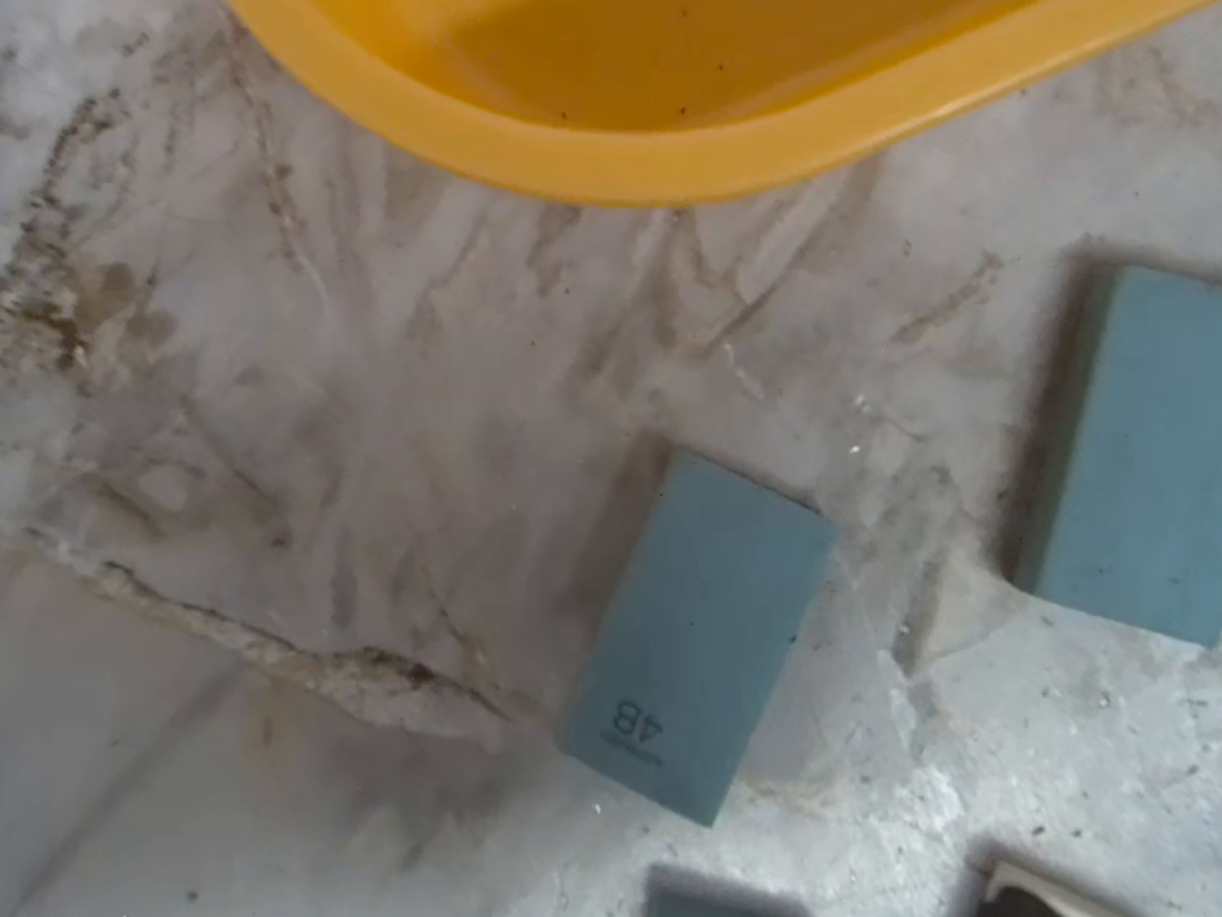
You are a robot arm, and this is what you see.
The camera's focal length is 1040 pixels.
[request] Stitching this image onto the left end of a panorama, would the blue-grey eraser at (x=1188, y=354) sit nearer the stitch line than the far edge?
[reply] yes
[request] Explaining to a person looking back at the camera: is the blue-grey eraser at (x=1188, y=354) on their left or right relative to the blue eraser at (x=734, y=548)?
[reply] left
